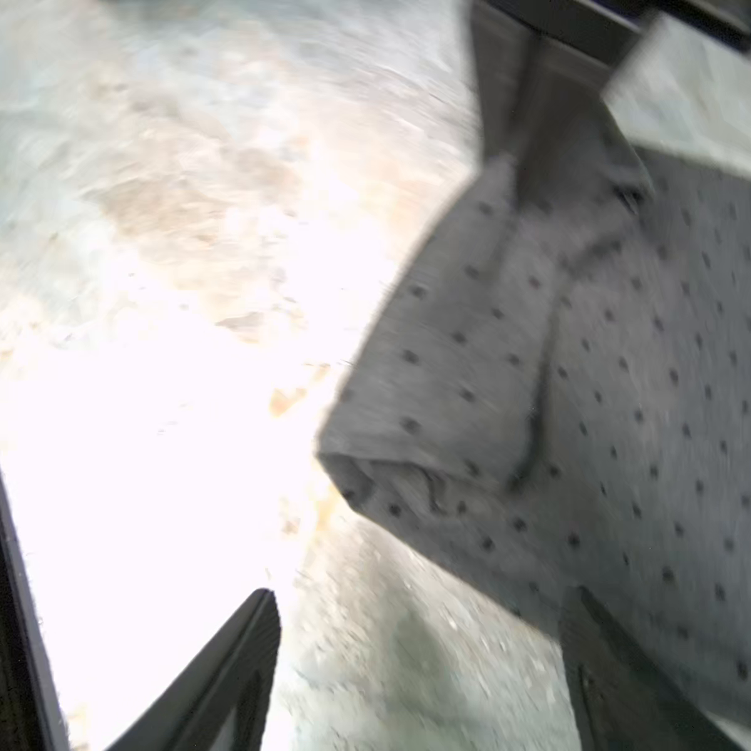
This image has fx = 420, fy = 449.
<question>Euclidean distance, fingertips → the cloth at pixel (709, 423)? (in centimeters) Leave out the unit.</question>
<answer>16.4</answer>
